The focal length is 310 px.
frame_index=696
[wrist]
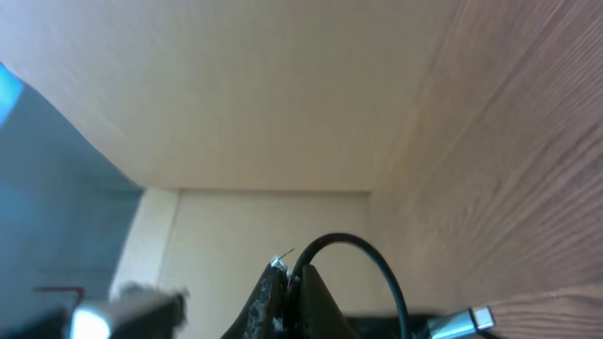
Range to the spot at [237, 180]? 35.6 in
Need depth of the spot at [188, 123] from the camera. 26.5 in
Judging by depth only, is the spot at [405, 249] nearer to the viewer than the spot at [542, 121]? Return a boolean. false
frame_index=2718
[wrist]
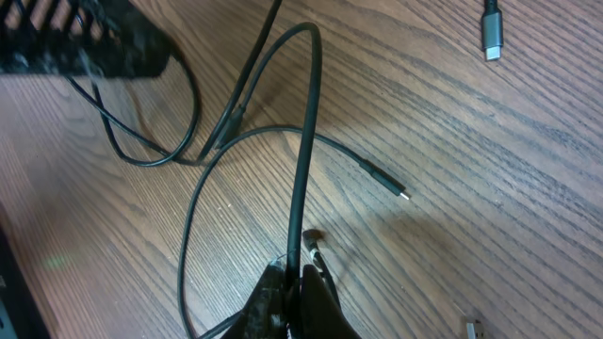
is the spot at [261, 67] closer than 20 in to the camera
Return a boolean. true
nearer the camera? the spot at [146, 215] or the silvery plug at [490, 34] the silvery plug at [490, 34]
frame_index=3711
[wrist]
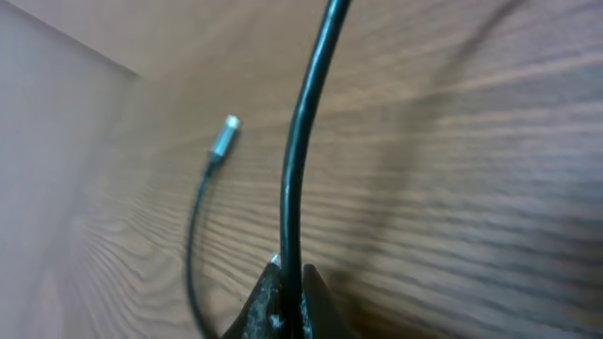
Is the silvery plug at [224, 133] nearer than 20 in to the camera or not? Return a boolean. true
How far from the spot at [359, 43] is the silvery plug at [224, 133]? 4.0 in
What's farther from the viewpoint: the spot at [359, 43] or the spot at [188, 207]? the spot at [188, 207]
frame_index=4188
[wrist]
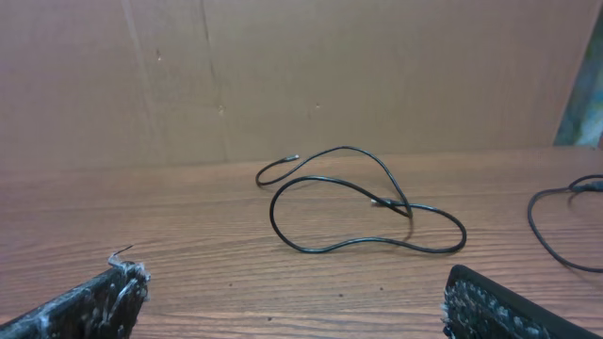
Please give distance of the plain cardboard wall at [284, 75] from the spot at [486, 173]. 15.8 in
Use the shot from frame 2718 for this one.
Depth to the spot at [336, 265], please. 8.8 in
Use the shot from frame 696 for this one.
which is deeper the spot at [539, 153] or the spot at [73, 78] the spot at [73, 78]
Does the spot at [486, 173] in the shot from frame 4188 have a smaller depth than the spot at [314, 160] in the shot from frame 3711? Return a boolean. false
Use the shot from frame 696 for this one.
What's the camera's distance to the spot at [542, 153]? 11.1 in
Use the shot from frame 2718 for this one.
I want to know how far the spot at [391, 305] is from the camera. 8.2 in
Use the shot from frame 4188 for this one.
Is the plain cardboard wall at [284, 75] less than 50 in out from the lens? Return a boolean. true
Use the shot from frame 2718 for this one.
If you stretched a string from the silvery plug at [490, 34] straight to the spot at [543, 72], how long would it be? 1.5 in
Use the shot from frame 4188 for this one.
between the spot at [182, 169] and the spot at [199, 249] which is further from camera the spot at [182, 169]
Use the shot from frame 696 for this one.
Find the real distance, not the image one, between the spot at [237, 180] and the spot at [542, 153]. 29.3 in
